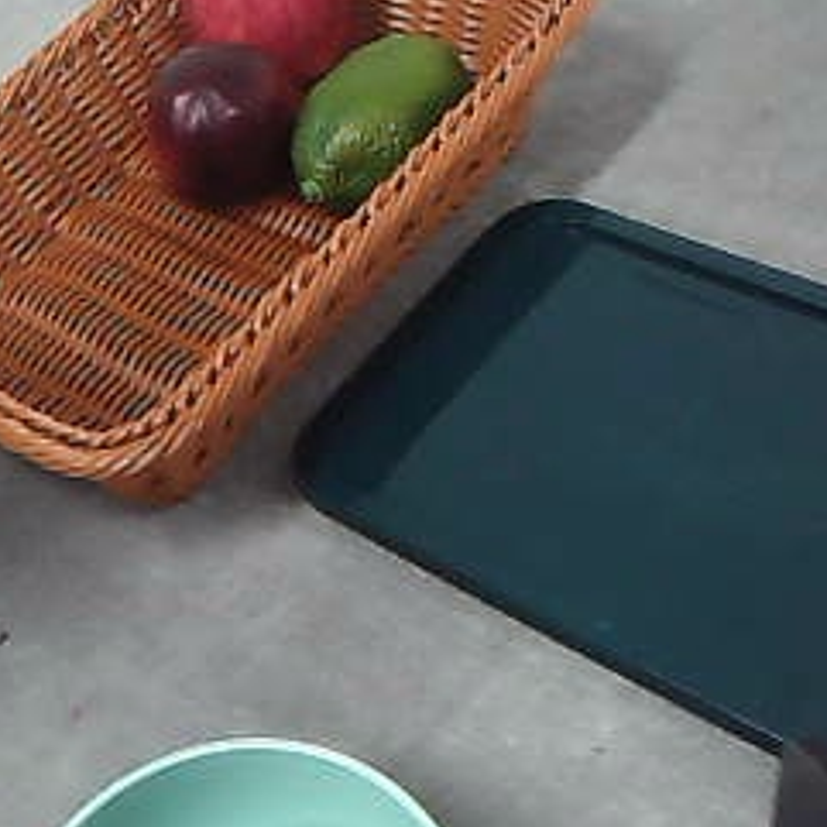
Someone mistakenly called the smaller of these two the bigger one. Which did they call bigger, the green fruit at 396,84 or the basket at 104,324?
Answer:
The green fruit.
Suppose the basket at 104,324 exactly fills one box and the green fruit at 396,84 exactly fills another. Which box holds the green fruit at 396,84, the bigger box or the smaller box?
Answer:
The smaller box.
